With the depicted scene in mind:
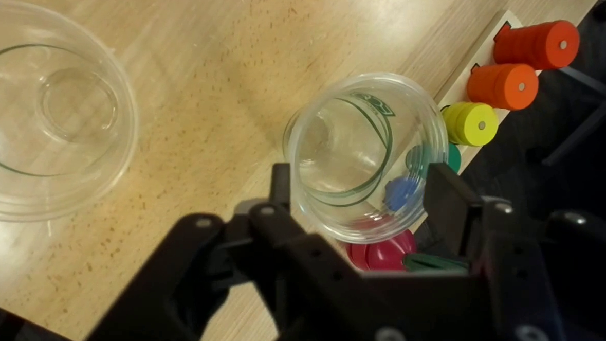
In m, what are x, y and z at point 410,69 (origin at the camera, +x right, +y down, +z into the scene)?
(0.093, -0.087, 0.326)

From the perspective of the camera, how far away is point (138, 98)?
0.27 meters

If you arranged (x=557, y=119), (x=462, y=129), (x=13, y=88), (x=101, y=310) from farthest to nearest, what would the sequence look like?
(x=557, y=119) > (x=462, y=129) > (x=101, y=310) > (x=13, y=88)

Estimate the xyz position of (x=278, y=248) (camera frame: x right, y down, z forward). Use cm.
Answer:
(-0.6, 2.0, 9.5)

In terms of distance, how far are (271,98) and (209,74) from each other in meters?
0.05

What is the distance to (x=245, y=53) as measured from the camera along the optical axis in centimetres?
28.3

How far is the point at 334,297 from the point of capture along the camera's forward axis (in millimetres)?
75

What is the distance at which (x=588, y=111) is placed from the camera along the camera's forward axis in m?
1.57

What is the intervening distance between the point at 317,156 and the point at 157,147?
4.86 inches

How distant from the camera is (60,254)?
0.27m

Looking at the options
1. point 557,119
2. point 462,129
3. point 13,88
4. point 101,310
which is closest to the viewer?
point 13,88

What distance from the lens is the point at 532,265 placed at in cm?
8.6

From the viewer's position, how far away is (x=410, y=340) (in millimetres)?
66

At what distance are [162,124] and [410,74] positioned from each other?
20.9 cm

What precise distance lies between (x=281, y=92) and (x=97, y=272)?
0.632ft

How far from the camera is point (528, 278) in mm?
81

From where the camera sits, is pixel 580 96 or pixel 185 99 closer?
pixel 185 99

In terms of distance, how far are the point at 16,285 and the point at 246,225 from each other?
244 mm

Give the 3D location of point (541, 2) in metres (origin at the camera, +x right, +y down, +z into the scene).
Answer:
(0.223, -0.157, 0.357)

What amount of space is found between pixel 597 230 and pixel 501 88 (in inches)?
9.52

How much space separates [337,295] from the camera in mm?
76

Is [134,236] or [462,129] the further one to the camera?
[462,129]

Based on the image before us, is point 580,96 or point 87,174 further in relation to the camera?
point 580,96
